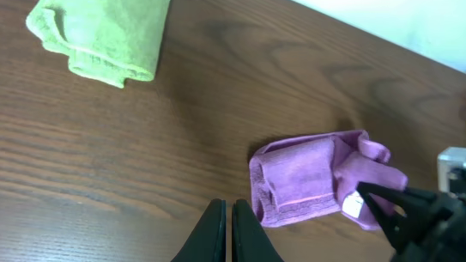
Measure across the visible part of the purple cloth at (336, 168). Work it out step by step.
Actual span ≈ 18.2 cm
Endpoints: (252, 190), (390, 155)
Span in pixels = √((390 - 252)² + (190 - 155)²) = 142 px
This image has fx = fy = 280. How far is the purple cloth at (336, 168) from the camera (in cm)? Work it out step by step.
Distance from the camera = focal length · actual span / span in pixels = 280 · 18.2 / 142 = 35.9 cm
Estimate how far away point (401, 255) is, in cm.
28.7
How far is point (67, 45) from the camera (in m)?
0.28
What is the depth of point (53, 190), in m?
0.30
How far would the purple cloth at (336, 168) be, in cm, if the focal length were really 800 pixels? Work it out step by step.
Distance from the camera = focal length · actual span / span in pixels = 800 · 18.2 / 142 = 102.5 cm
